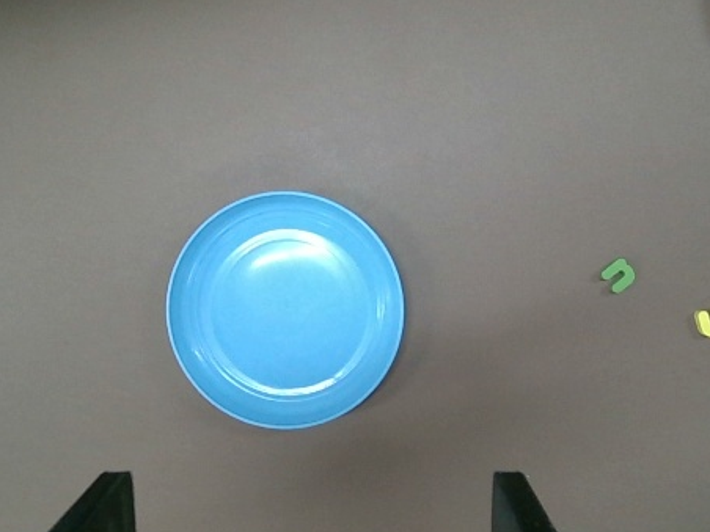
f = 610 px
- What's the depth of the spot at pixel (215, 361) in this frame? (in millimeters) Leave out the unit.
= 521
- What's the z-distance of the spot at pixel (233, 435) from the camera? (in millimeters) Leave out the unit.
= 535
- Can you tell how far the spot at pixel (219, 237) is from the camera? (in millimeters) Leave out the unit.
= 514
- How far is the spot at pixel (674, 273) from me, looking through this camera? (in millimeters) Leave out the unit.
= 514
- I want to know how far the spot at pixel (300, 171) is from the camera. (in millimeters) Leave out the unit.
= 523
